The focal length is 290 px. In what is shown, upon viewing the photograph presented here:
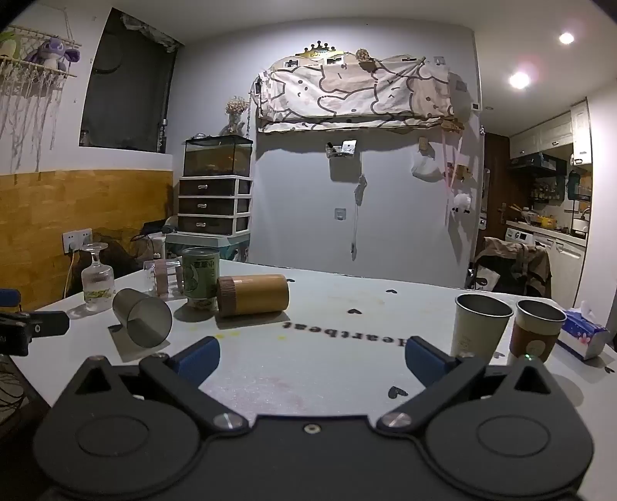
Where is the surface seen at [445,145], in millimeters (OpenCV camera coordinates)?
(598, -559, 1134)

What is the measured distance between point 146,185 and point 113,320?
46.99 inches

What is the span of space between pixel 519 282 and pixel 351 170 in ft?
3.252

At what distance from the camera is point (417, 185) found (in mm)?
1226

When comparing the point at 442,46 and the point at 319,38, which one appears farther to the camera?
the point at 319,38

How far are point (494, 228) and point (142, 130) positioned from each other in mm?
3542

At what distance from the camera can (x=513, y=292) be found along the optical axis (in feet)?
3.790

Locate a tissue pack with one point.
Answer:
(584, 335)

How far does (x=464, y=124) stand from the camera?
1.082m

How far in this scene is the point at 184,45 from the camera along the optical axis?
4.265 ft

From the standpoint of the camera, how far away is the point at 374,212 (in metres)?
1.307

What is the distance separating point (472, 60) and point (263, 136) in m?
1.164

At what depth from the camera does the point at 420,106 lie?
109.8 cm

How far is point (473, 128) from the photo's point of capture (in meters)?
1.082

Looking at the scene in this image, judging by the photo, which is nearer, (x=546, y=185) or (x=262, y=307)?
(x=262, y=307)

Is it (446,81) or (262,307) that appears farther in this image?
(446,81)

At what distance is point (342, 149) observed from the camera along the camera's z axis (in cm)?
124.1

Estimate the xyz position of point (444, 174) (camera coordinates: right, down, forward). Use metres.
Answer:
(0.594, -0.431, 1.174)
